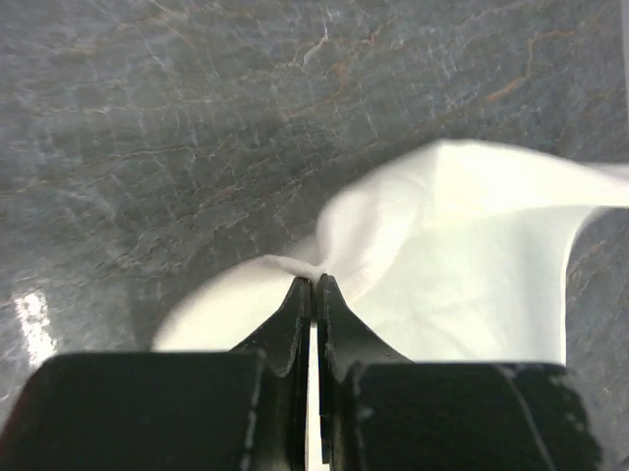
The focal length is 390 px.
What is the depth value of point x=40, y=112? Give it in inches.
~9.4 inches
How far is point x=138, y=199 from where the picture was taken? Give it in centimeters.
~26.5 centimeters
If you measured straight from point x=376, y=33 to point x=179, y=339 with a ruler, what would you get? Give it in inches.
~12.2 inches
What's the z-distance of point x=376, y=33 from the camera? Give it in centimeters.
~34.9 centimeters
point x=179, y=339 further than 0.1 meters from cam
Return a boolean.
true
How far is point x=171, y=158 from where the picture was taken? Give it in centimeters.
~27.4 centimeters
